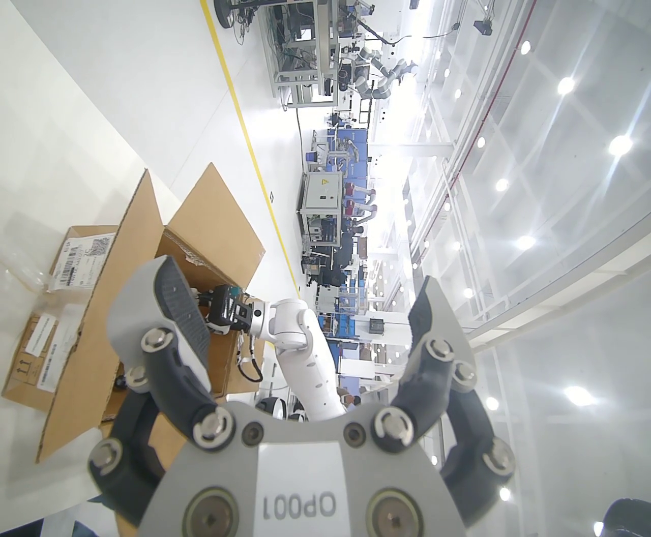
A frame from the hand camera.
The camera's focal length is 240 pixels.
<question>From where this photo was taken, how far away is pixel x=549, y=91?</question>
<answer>3.06 meters</answer>
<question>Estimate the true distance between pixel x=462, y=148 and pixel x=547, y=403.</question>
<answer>4.82 meters</answer>
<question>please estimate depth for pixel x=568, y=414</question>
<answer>2.74 meters</answer>
